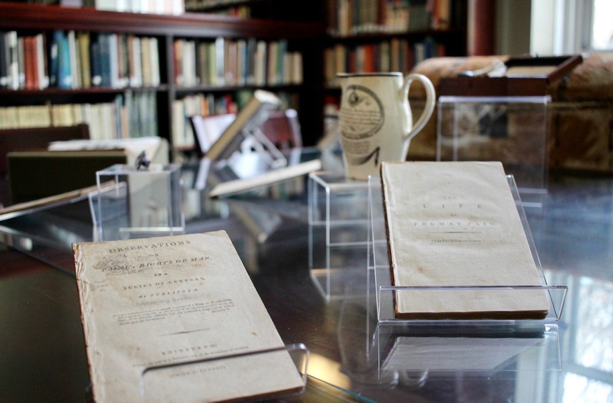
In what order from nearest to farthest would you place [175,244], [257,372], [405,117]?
1. [257,372]
2. [175,244]
3. [405,117]

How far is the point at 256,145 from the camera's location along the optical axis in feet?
6.56

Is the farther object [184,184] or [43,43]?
[43,43]

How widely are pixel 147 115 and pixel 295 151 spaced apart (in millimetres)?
1665

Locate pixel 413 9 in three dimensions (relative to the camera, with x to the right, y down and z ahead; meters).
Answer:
(0.63, -1.13, 3.70)

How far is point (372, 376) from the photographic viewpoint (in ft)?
1.63

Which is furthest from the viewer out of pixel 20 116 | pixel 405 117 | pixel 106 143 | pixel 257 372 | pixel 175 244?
pixel 20 116

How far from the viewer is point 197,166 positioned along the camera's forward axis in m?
2.03

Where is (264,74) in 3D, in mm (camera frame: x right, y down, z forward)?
(-289, -862, 4262)

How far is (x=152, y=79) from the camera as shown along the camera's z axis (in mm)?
3693

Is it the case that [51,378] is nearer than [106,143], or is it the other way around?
[51,378]

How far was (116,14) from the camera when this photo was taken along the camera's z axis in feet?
11.1

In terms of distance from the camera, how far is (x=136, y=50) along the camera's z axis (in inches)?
141

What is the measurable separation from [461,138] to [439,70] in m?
0.54

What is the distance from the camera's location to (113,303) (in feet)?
1.65

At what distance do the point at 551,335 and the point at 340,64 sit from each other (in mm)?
3859

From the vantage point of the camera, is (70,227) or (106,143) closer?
(70,227)

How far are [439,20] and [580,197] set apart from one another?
8.13 ft

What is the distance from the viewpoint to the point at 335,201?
4.14 feet

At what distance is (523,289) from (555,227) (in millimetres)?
504

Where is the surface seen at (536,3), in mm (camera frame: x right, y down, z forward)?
(1202, -1034, 3271)

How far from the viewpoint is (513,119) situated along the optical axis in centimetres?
144

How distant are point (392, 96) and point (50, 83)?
2863 millimetres
